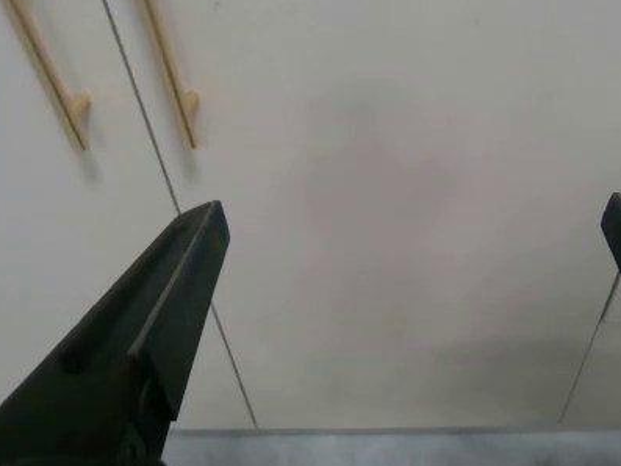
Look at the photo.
Input: Is it more than 20 centimetres from the camera to the spot at (177, 107)? Write 1 for yes and 0 for no.
Output: 1
Input: How far into the scene is the spot at (32, 122), counting from the camera, in centimetres? Tell me briefly.
Output: 37.9 centimetres from the camera.
Input: What's the distance between the spot at (354, 252) and the spot at (32, 122), in centimetres? Answer in a sentence.
Output: That's roughly 25.5 centimetres.
Input: Tell me how far into the scene the spot at (354, 252) sits, measured from the camera. Report lengths in centimetres. Answer in a sentence.
Output: The depth is 43.5 centimetres.
Input: The spot at (221, 75) is how far from the camera, in centimetres? Answer in a sentence.
Output: It's 33.8 centimetres away.
